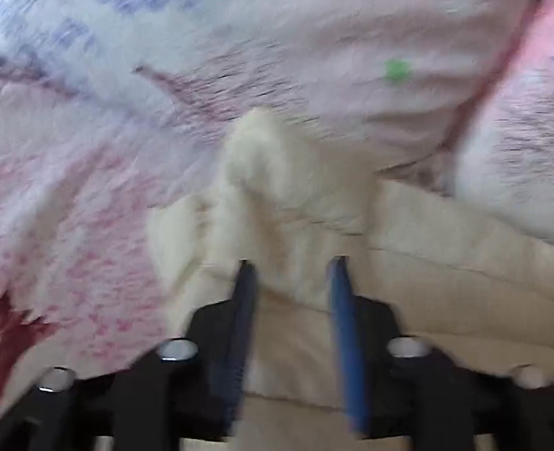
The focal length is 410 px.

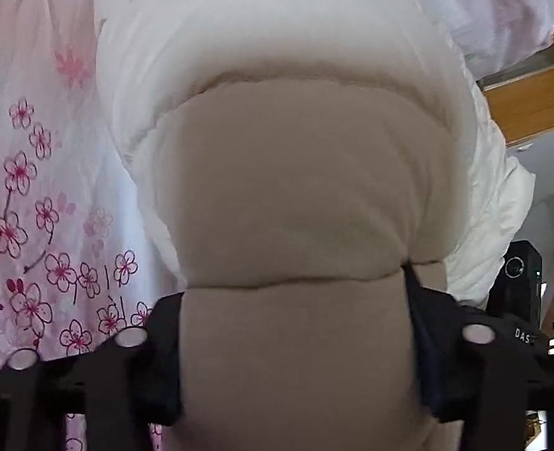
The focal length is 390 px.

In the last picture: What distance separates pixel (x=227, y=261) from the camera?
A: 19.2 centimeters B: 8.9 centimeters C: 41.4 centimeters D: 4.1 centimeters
B: 8.9 centimeters
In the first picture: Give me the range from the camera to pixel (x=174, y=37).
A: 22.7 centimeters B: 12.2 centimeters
A: 22.7 centimeters
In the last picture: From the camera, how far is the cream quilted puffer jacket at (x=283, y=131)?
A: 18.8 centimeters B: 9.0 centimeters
B: 9.0 centimeters
